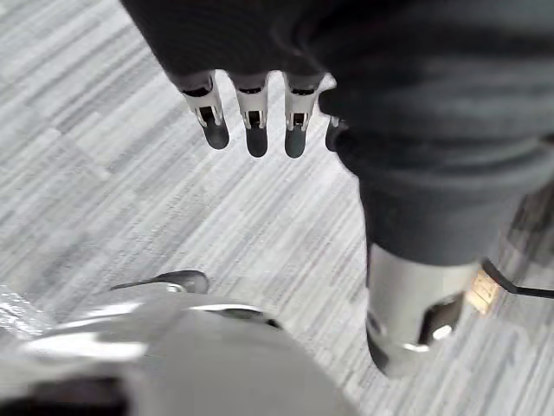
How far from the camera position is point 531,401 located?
806 millimetres

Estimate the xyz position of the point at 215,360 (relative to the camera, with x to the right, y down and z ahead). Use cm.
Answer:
(-4.1, 8.6, 15.6)

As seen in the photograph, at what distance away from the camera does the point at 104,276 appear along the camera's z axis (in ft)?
1.67

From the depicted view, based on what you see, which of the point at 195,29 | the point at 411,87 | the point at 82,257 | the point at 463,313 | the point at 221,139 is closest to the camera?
the point at 411,87

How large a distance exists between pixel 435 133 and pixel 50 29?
2.767ft

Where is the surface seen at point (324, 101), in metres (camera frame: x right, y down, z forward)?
(0.010, -0.027, 0.063)

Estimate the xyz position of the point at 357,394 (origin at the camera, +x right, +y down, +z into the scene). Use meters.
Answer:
(0.177, 0.428, 0.630)

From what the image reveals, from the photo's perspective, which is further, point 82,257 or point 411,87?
point 82,257

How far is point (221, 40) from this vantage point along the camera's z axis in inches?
2.82

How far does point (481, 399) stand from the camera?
29.55 inches

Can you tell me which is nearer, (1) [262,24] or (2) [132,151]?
(1) [262,24]

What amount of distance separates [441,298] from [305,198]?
1.897 ft

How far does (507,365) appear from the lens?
2.589 feet

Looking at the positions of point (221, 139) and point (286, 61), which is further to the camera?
point (221, 139)

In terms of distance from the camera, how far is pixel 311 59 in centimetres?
6.2

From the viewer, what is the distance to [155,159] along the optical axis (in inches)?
22.36

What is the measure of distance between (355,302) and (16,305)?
687 millimetres

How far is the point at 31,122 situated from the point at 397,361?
741 mm

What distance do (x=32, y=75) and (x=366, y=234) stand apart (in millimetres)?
780

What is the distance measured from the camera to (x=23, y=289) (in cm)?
47.7

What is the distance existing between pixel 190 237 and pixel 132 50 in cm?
44.8

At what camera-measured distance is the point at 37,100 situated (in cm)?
53.6

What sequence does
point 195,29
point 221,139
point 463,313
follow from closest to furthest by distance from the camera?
1. point 195,29
2. point 221,139
3. point 463,313
